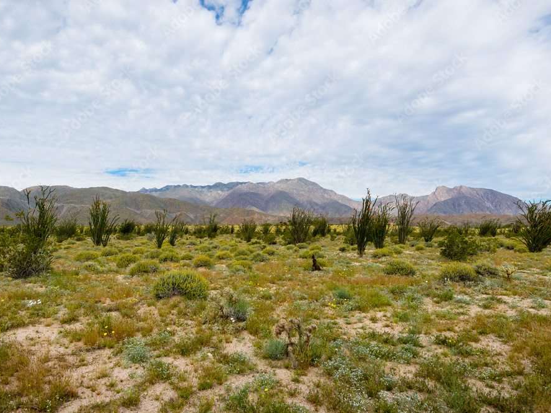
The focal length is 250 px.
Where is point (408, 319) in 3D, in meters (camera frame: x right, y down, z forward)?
(3.48, 3.00, 6.90)

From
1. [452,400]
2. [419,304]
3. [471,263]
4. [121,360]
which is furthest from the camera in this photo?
[471,263]

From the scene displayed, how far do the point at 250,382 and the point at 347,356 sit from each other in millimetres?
1994

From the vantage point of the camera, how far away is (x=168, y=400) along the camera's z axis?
380cm

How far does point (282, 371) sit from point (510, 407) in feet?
10.9

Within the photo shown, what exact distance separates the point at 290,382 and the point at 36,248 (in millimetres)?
12108

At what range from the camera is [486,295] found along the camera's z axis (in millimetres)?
9003

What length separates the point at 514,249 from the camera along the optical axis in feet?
65.1

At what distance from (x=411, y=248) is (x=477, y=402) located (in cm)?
2009

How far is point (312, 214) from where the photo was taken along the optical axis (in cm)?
2706

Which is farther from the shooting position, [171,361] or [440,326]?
[440,326]

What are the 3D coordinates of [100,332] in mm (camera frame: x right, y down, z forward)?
(-3995, 2887, 5554)

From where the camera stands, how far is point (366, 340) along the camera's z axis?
5773mm

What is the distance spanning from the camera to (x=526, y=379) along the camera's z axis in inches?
169

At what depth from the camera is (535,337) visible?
5520mm

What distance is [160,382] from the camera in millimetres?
4224

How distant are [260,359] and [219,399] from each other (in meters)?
1.38

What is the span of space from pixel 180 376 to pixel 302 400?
2095 millimetres

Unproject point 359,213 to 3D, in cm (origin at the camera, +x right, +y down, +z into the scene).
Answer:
(588, 58, 1848)

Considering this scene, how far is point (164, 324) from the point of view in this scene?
641cm

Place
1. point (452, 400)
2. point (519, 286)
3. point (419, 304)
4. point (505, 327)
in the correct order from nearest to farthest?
point (452, 400) → point (505, 327) → point (419, 304) → point (519, 286)

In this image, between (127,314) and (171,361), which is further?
(127,314)

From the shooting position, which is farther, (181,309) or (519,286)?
(519,286)
